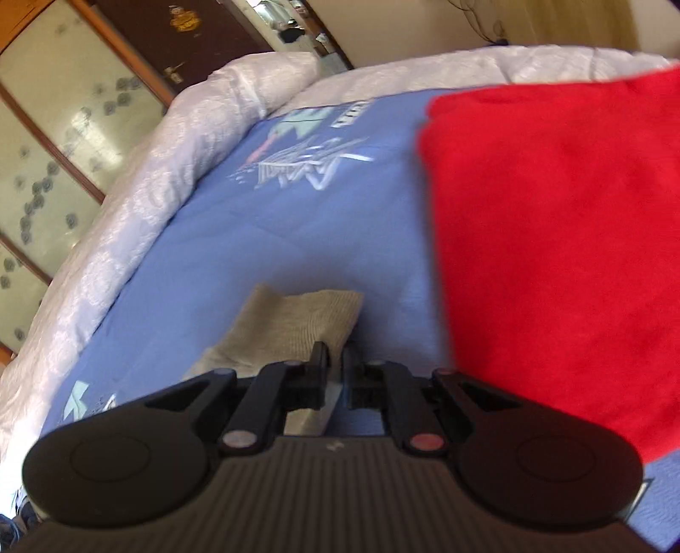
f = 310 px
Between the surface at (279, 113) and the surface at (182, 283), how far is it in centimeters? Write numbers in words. forty-one centimetres
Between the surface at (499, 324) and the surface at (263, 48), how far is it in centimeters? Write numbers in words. two hundred sixty-five centimetres
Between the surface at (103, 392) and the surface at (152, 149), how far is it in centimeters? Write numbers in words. forty-seven centimetres
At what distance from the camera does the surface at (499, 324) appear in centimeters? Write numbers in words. twelve centimetres
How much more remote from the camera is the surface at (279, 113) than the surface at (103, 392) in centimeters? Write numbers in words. twenty-four centimetres
